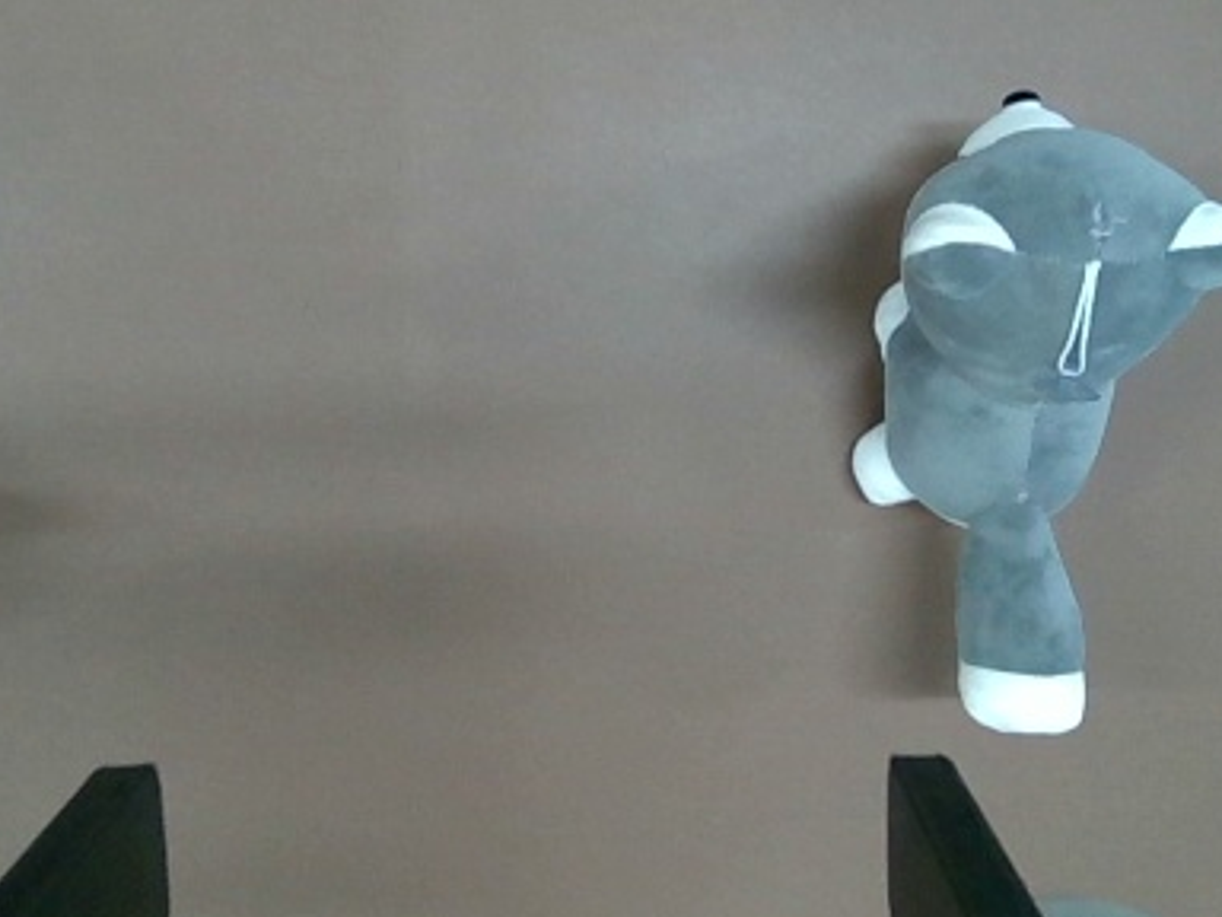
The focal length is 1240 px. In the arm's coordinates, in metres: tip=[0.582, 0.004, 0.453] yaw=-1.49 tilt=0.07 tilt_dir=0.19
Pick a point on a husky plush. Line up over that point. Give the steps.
Husky plush: pixel (1058, 249)
Going straight down, the gripper lands at: (587, 413)
Offset right in the picture ~ 0.180 m
Offset up in the picture ~ 0.077 m
Picture right, in the arm's axes = (cos(yaw), sin(yaw)) = (cos(-1.49), sin(-1.49)) = (0.081, -0.997)
Picture up, in the arm's axes = (-sin(yaw), cos(yaw)) = (0.997, 0.081)
Move = offset right * picture right + offset up * picture up = 0.180 * (0.081, -0.997) + 0.077 * (0.997, 0.081) = (0.091, -0.173) m
Goal = tip + move = (0.582, 0.004) + (0.091, -0.173) = (0.673, -0.169) m
Length of the move = sqrt(0.091**2 + (-0.173)**2) = 0.195 m
Lined up to begin with (within 0.02 m)? 0.195 >= 0.02, so no
